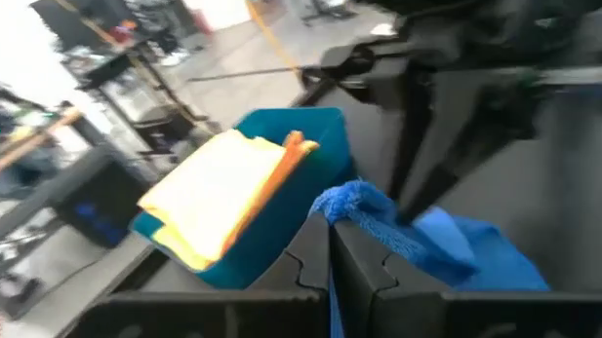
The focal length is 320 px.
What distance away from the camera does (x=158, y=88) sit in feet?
10.249

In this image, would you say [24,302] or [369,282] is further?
[24,302]

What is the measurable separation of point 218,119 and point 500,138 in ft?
11.412

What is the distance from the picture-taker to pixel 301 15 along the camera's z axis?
205.10 inches

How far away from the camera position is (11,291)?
2.279 m

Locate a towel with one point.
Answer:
[361, 211]

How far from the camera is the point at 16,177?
2.393 metres

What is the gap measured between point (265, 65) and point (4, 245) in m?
3.185

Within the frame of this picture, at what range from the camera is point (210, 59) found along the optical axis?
202.09 inches

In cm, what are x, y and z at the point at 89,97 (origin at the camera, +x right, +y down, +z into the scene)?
(-214.1, -71.9, 316.6)

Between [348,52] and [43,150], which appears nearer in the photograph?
[348,52]

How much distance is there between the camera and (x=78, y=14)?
288.3 cm

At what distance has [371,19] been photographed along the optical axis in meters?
3.690

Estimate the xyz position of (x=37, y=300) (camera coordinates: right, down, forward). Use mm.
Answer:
(-1887, 943, 2217)

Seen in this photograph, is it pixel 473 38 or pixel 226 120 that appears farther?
pixel 226 120

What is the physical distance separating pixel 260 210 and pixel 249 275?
6.5 cm

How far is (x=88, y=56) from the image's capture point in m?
2.985

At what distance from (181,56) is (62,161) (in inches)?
118.95
